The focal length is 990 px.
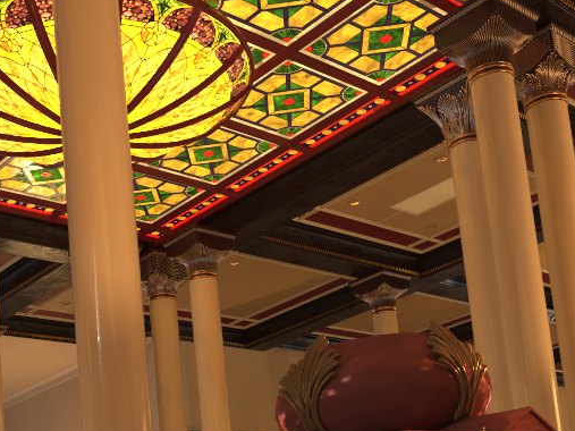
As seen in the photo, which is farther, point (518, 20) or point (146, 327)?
point (146, 327)

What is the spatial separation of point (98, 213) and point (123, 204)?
15cm

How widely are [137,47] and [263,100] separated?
1992 millimetres

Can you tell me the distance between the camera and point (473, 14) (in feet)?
28.1

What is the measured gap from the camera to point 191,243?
1210cm

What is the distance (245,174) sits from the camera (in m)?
11.6

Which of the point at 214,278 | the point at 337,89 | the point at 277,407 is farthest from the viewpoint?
the point at 214,278

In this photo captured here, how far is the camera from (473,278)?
30.0 ft

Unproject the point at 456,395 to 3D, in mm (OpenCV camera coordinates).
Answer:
(216, 222, 1235)

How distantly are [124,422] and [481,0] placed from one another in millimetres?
5163

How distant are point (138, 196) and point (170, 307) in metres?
1.57

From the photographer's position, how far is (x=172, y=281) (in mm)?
12757

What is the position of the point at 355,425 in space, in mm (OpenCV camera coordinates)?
(90, 259, 1224)

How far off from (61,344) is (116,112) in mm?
12708

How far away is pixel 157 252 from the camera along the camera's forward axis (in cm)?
1262

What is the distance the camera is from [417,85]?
1035 centimetres

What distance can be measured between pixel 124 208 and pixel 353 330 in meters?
13.5

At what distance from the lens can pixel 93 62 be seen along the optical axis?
17.8ft

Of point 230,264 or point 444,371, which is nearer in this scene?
point 444,371

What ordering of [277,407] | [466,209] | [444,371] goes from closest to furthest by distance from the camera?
[444,371] → [277,407] → [466,209]

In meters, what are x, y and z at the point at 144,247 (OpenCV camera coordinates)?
(-1.87, 0.42, 13.14)

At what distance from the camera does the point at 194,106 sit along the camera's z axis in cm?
932

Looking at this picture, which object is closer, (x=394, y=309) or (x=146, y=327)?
(x=394, y=309)
